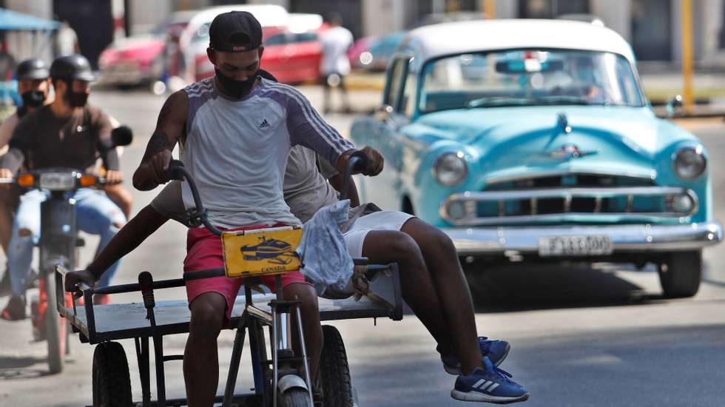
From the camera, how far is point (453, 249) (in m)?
10.5

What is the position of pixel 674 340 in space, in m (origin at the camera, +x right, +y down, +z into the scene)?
(1.74, 0.76, 16.42)

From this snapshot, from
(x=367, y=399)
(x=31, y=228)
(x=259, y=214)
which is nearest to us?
(x=259, y=214)

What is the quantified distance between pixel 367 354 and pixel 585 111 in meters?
4.37

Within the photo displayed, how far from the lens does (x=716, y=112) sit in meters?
49.6

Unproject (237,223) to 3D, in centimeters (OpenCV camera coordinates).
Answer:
(-43, 7, 1021)

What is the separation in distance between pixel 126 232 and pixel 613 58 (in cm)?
1078

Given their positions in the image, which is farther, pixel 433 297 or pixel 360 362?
pixel 360 362

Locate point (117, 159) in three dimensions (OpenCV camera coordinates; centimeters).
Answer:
(-143, -26, 1719)

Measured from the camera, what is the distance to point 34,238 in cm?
1667

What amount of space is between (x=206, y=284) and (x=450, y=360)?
129cm

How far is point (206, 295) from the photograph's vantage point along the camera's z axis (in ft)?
31.9

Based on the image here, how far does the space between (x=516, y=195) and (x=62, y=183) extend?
11.7ft

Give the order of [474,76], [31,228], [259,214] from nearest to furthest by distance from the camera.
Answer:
[259,214]
[31,228]
[474,76]

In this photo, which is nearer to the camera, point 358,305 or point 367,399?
point 358,305

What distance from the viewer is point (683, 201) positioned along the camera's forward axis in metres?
18.8

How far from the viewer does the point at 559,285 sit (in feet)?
68.0

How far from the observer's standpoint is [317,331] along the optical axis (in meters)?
9.64

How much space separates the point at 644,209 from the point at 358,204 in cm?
742

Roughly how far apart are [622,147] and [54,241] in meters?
4.18

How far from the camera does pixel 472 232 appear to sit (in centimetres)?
1844

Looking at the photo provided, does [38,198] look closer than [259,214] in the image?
No

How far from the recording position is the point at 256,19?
1038 centimetres
